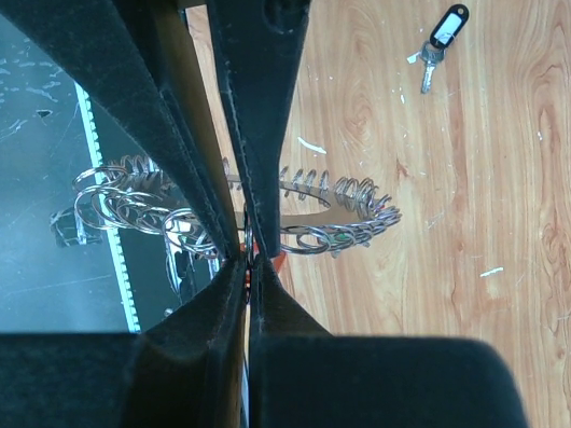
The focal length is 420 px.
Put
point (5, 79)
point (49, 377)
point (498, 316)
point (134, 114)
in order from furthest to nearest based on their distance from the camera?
point (498, 316), point (5, 79), point (134, 114), point (49, 377)

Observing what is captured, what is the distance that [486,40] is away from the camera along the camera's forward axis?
434mm

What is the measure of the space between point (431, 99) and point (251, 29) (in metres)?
0.416

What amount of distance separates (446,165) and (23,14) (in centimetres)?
45.3

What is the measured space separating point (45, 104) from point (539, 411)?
67.6 centimetres

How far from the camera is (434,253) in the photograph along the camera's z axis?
479 mm

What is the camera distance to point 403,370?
0.106ft

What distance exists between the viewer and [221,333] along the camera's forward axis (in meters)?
0.079

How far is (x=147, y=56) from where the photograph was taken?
72mm

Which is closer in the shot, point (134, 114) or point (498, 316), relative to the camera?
point (134, 114)

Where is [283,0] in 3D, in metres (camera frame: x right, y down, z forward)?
(0.000, -0.035, 0.068)

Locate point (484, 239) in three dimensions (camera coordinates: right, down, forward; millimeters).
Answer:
(222, 29, 476)

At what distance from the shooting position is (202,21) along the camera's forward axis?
44.5cm

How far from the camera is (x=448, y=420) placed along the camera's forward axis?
30 millimetres

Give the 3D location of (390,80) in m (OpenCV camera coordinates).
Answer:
(0.110, -0.140, 0.441)

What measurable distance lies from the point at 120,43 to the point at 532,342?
56.6 centimetres

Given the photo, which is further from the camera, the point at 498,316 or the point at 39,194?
the point at 498,316

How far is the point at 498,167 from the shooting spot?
1.510ft

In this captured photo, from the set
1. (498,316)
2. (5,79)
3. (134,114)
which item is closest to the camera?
(134,114)

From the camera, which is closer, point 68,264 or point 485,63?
point 485,63

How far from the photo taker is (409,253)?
0.479 m

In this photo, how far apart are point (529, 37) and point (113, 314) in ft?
1.797

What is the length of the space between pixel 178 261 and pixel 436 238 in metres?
0.293
